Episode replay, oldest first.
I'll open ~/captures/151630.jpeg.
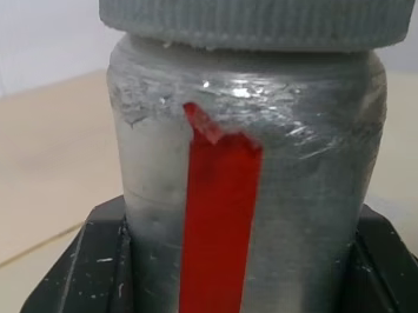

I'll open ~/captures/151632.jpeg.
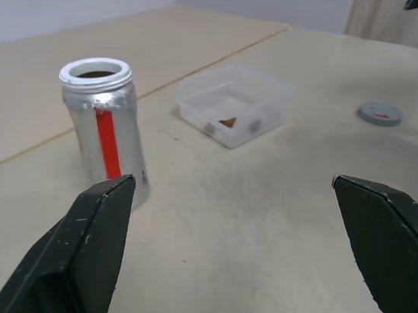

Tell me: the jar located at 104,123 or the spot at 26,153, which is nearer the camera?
The jar located at 104,123
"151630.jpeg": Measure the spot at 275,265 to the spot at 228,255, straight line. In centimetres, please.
Approx. 0.7 cm
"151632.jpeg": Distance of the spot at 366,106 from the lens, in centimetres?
Approx. 38.9 cm
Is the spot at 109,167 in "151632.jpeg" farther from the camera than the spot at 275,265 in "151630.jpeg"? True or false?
True
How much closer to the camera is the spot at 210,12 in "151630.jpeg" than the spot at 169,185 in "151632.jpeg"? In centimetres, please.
21.2 cm
